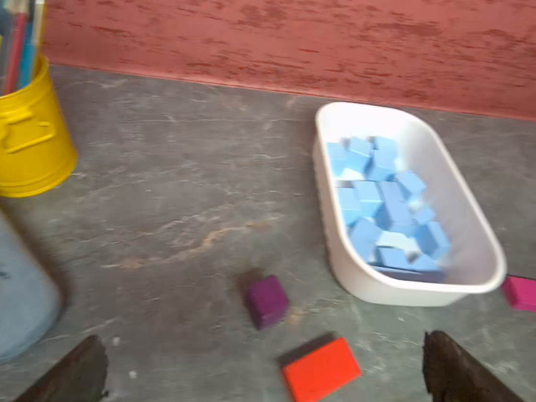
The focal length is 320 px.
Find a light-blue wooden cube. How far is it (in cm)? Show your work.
Location: (365, 187)
Endpoints: (363, 181), (374, 216)
Size in the image = √((374 − 363)² + (216 − 181)²) = 37 px
Real size ≈ 4.1 cm
Distance = focal length × real size / size in the image = 320 × 4.1 / 37 = 35.5 cm
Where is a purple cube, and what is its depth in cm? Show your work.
Location: (266, 299)
Endpoints: (249, 310), (285, 294)
Size in the image = √((285 − 249)² + (310 − 294)²) = 39 px
Real size ≈ 3.4 cm
Distance = focal length × real size / size in the image = 320 × 3.4 / 39 = 27.9 cm
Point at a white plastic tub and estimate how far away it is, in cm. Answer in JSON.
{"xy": [473, 265], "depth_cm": 32.9}
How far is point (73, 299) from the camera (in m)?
0.280
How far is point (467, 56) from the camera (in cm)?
54.3
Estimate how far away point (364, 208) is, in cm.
37.6
